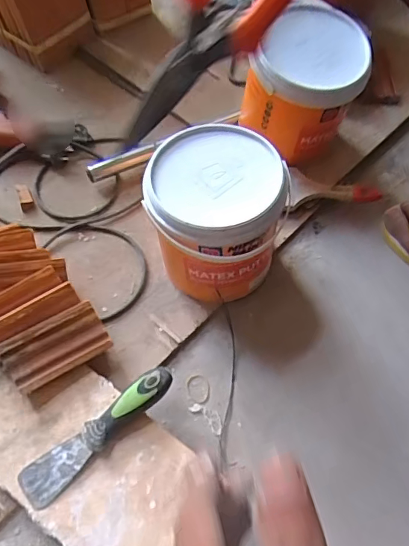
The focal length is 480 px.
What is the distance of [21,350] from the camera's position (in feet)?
1.78

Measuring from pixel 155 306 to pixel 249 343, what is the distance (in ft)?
0.43

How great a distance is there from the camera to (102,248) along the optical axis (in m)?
0.67

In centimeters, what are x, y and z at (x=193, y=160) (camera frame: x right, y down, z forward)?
(-1.2, -12.3, 52.9)

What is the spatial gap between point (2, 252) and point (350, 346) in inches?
17.67

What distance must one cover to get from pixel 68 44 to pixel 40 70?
0.08 meters

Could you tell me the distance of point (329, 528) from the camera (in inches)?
19.75

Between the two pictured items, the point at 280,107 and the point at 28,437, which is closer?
the point at 28,437

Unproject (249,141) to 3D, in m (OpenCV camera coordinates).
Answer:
(0.051, -0.148, 0.541)

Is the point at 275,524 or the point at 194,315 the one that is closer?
the point at 275,524

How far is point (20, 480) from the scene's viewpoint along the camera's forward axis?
0.51 metres

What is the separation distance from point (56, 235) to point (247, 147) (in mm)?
308

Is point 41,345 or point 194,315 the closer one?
point 41,345

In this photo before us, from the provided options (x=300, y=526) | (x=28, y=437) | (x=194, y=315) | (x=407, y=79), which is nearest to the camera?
(x=300, y=526)

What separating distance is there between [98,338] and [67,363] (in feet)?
0.14

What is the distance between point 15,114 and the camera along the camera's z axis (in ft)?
2.60

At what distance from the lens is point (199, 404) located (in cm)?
56.9

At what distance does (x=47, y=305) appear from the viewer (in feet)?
1.85

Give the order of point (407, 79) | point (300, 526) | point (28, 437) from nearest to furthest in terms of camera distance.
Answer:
point (300, 526) < point (28, 437) < point (407, 79)

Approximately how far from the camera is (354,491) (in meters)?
0.52

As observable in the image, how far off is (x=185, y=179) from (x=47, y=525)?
37.8cm

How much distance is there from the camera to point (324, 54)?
59.7 cm

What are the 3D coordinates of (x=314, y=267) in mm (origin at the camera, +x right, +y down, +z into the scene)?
(154, -7, 660)
